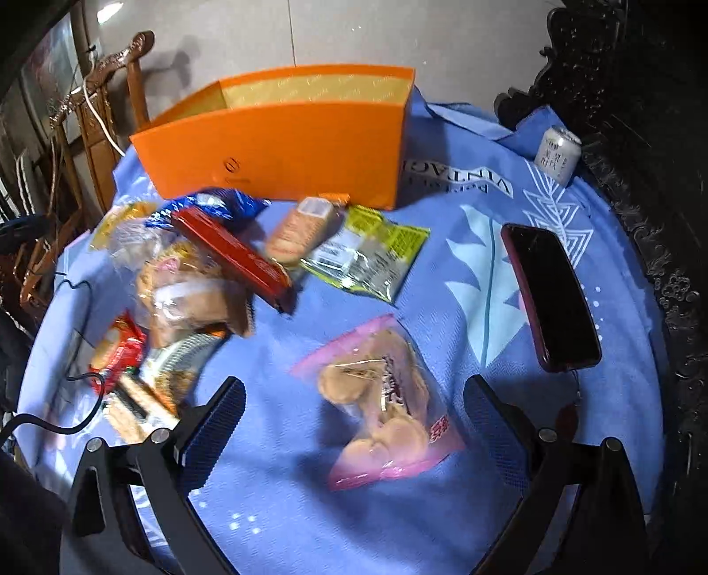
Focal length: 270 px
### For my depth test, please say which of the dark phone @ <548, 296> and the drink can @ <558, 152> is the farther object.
the drink can

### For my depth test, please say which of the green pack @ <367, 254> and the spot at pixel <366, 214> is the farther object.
the spot at pixel <366, 214>

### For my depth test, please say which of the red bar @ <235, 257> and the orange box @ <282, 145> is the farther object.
the orange box

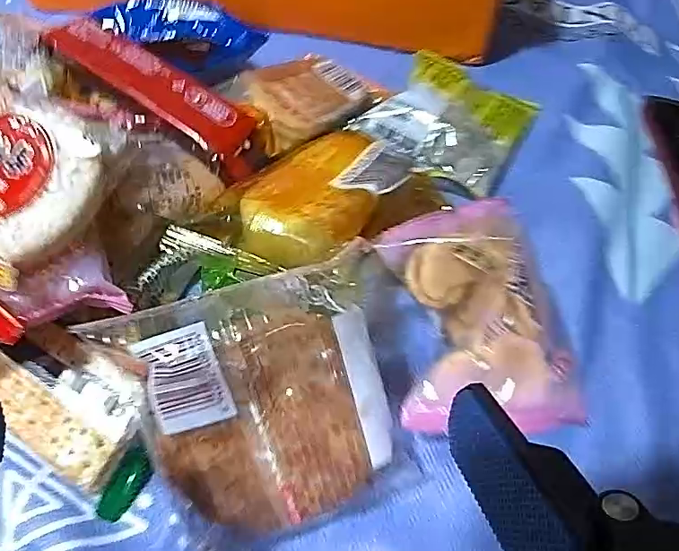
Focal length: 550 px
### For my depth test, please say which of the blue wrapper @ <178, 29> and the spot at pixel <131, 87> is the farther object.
the blue wrapper @ <178, 29>

